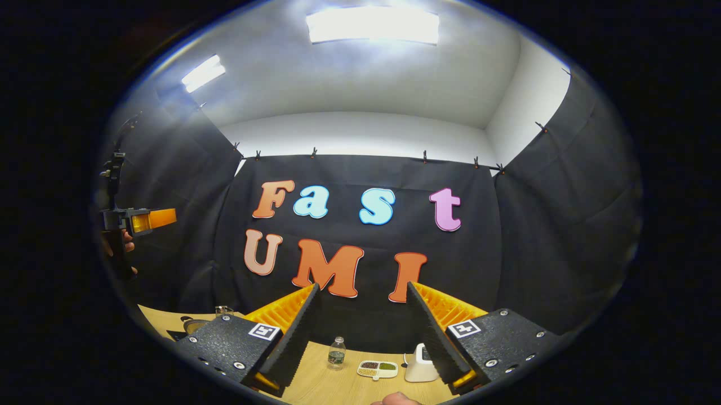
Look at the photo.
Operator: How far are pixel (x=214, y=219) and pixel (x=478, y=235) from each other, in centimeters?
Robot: 149.1 cm
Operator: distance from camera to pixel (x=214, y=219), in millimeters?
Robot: 945 mm
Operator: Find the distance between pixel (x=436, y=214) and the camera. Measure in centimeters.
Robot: 78.2 cm
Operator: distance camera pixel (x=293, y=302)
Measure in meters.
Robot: 0.101 m
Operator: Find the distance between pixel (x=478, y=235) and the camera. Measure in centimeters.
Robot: 70.9 cm
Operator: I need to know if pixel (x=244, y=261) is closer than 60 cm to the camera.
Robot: no
